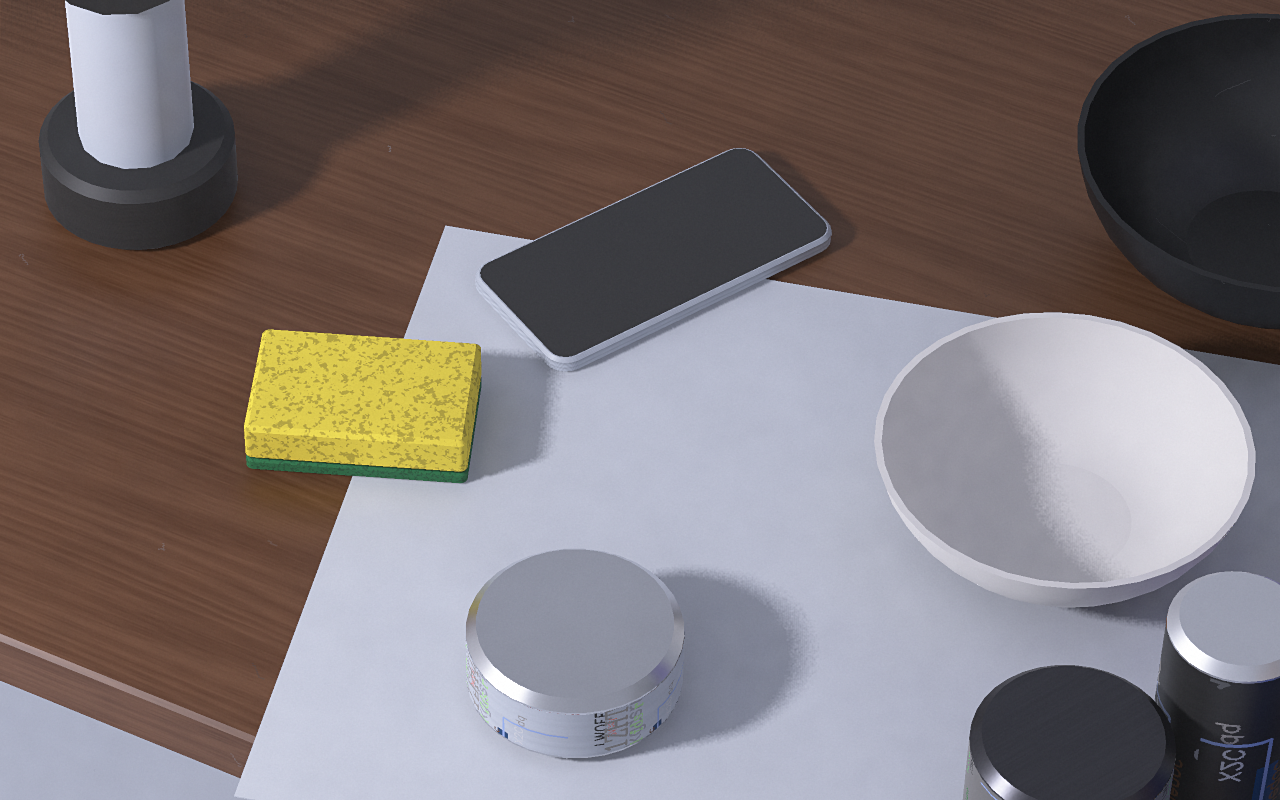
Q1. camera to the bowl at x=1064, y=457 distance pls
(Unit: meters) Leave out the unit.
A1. 1.86

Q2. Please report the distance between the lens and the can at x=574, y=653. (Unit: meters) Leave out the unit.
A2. 1.74

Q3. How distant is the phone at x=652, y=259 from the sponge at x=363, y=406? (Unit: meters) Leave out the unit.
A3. 0.16

